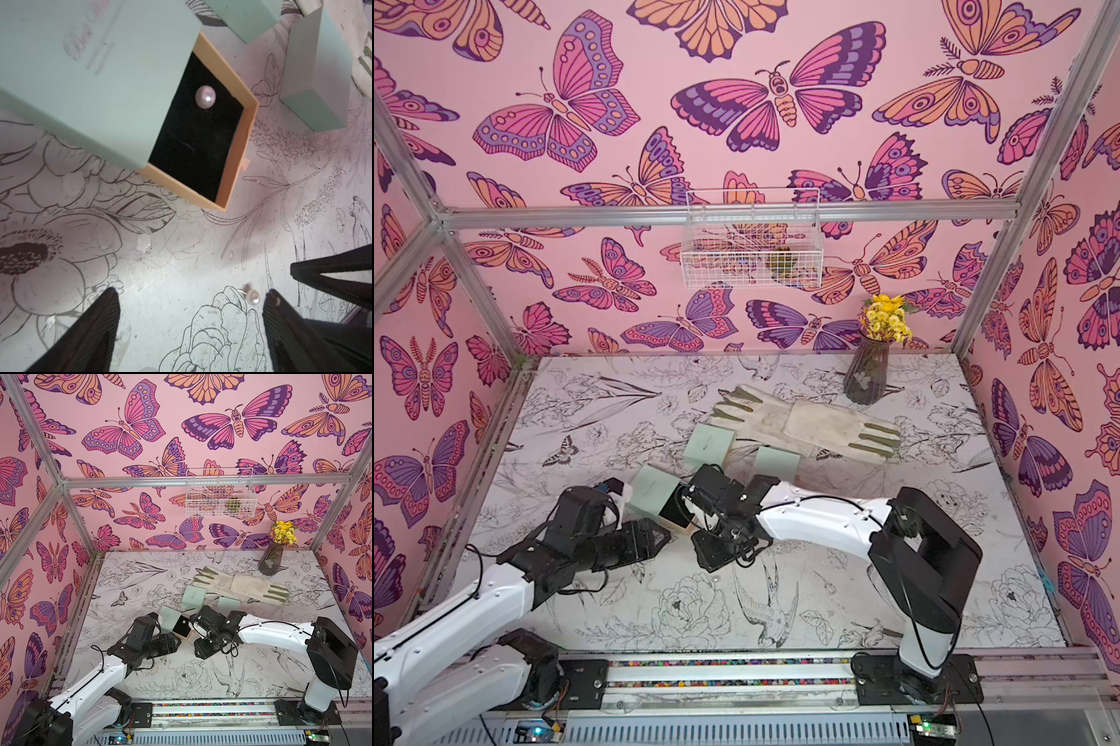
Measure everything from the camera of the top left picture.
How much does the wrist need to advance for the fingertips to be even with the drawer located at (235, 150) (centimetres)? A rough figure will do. 9cm
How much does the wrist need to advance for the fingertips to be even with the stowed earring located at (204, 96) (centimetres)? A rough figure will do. 8cm
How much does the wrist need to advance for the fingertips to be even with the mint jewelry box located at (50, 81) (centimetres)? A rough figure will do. 3cm
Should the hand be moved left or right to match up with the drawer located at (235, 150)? right
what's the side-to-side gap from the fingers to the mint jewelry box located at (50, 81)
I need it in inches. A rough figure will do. left by 2in
